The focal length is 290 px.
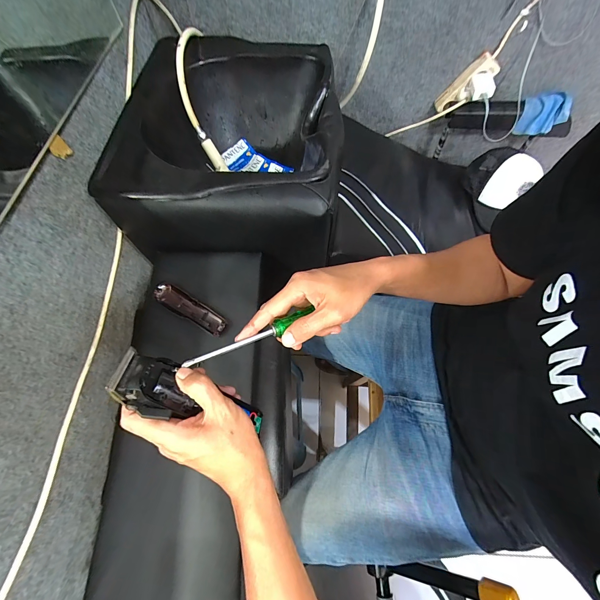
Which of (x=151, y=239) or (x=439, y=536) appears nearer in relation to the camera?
(x=439, y=536)

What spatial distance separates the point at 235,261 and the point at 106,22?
2.409 ft

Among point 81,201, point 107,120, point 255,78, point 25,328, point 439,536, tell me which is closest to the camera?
point 25,328

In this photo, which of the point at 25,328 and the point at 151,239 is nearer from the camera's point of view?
the point at 25,328

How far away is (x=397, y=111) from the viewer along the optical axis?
2.932 feet

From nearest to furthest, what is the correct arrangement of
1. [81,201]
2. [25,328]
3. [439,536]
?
[25,328]
[439,536]
[81,201]

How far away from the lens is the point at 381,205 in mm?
707

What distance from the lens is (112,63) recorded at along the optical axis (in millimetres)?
532

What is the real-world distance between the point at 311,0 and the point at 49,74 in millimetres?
649

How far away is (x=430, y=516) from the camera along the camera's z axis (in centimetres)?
42.6

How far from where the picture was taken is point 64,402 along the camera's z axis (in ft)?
1.463

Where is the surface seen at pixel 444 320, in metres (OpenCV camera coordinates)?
(0.256, 0.036, 0.515)

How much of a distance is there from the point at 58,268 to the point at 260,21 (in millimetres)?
751

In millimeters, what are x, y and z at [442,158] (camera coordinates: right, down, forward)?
(502, -498, 1019)

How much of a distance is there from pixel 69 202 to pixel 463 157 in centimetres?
113.6

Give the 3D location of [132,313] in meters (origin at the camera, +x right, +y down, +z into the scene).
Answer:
(-0.352, 0.029, 0.610)

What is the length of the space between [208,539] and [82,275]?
444mm

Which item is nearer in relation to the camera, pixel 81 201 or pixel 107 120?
pixel 81 201

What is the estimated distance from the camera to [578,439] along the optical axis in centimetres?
24.0

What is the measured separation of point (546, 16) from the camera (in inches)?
26.22

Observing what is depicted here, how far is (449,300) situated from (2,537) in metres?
0.659

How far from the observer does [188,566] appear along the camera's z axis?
386mm

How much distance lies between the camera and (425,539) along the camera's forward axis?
1.403 feet
